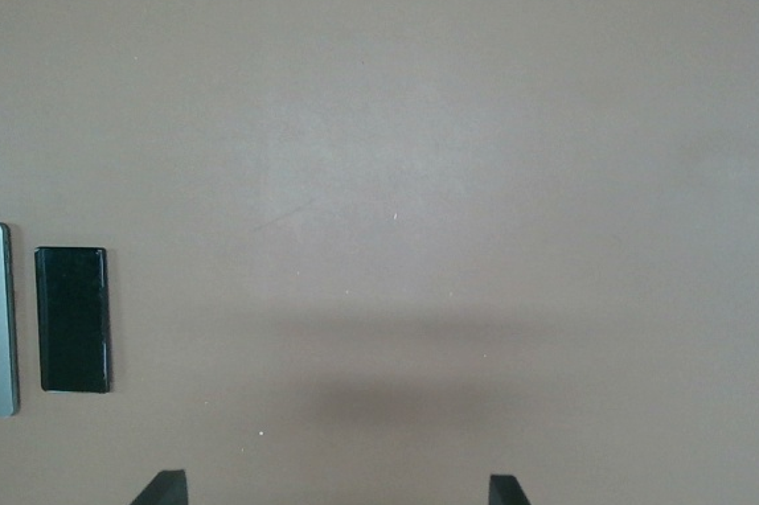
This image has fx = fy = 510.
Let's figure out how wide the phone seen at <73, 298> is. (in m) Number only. 0.076
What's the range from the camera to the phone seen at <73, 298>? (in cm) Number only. 54.2
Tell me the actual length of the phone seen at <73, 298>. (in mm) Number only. 157
